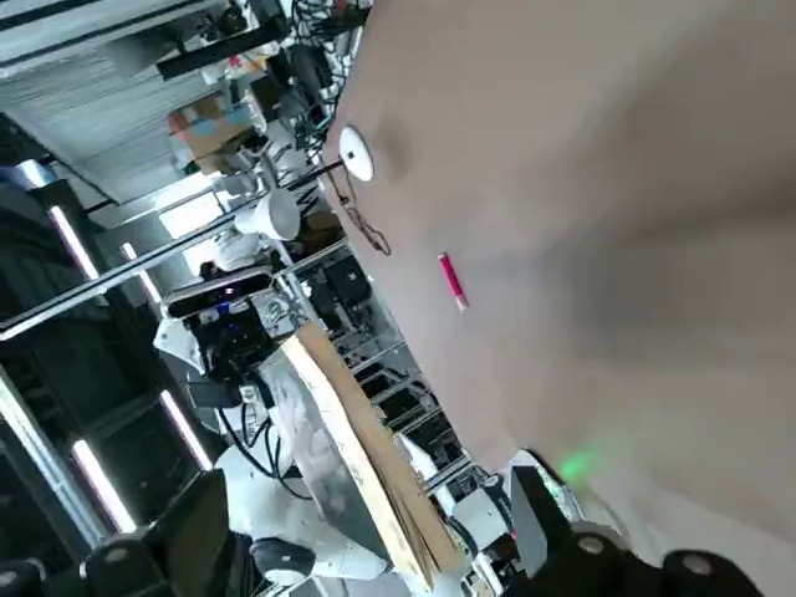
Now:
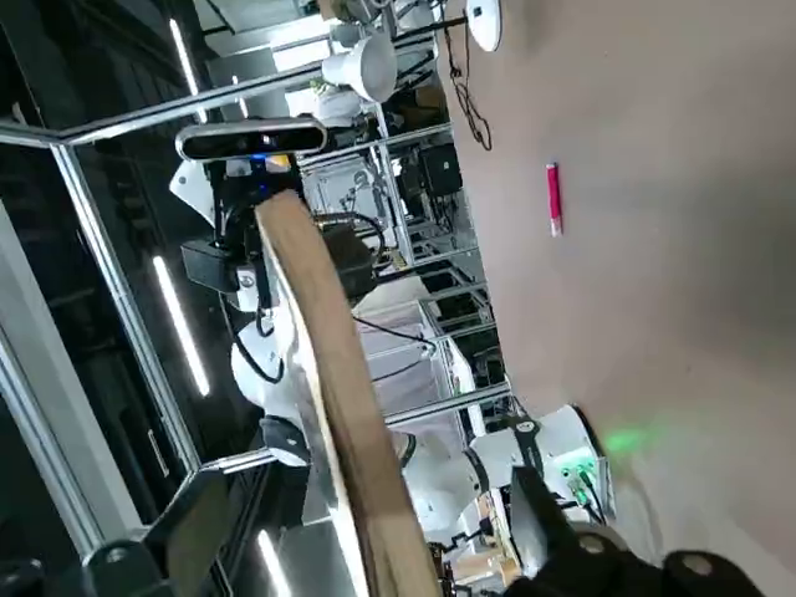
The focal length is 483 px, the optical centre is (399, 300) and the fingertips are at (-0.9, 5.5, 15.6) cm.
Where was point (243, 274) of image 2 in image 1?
[244, 389]
